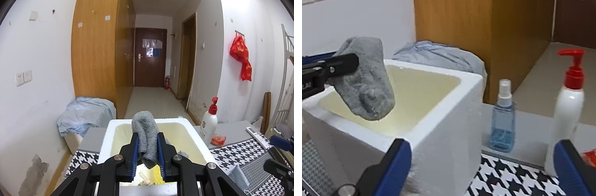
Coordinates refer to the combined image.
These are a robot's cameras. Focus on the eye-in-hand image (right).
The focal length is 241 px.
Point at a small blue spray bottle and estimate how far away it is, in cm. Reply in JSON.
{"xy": [503, 118], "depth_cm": 39.0}
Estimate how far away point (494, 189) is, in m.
0.332
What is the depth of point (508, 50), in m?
1.817
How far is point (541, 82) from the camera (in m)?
2.397
